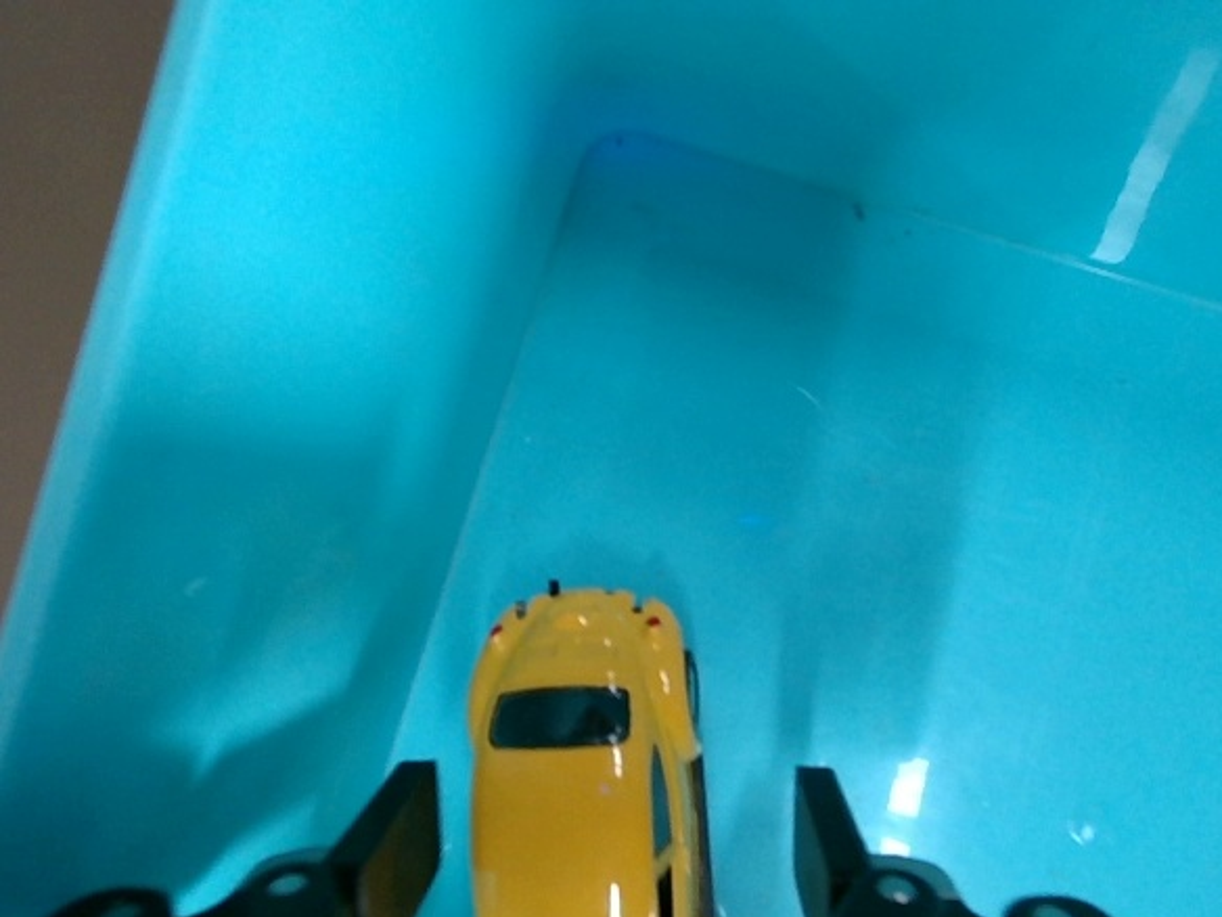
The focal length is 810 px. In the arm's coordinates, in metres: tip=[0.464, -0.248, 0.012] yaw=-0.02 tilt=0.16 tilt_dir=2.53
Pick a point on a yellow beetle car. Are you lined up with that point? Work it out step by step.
Yellow beetle car: at (593, 859)
Where the gripper would land: (621, 800)
Gap right in the image ~ -0.001 m
Gap up in the image ~ -0.002 m
Image right, in the arm's axes = (cos(yaw), sin(yaw)) = (cos(-0.02), sin(-0.02)) = (1.000, -0.020)
Image up, in the arm's axes = (-sin(yaw), cos(yaw)) = (0.020, 1.000)
Move = gap right * image right + gap up * image up = -0.001 * (1.000, -0.020) + (-0.002) * (0.020, 1.000) = (-0.001, -0.002) m
Target = tip + move = (0.464, -0.248) + (-0.001, -0.002) = (0.463, -0.250) m
Length of the move = sqrt((-0.001)**2 + (-0.002)**2) = 0.002 m
Lined up (within 0.02 m)? 0.002 < 0.02, so yes
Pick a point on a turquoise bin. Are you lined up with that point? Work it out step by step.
Turquoise bin: at (890, 336)
Where the gripper would land: (621, 800)
Gap right in the image ~ 0.056 m
Gap up in the image ~ 0.095 m
Image right, in the arm's axes = (cos(yaw), sin(yaw)) = (cos(-0.02), sin(-0.02)) = (1.000, -0.020)
Image up, in the arm's axes = (-sin(yaw), cos(yaw)) = (0.020, 1.000)
Move = gap right * image right + gap up * image up = 0.056 * (1.000, -0.020) + 0.095 * (0.020, 1.000) = (0.058, 0.094) m
Target = tip + move = (0.464, -0.248) + (0.058, 0.094) = (0.522, -0.154) m
Length of the move = sqrt(0.058**2 + 0.094**2) = 0.110 m
Lined up (within 0.02 m)? 0.110 >= 0.02, so no
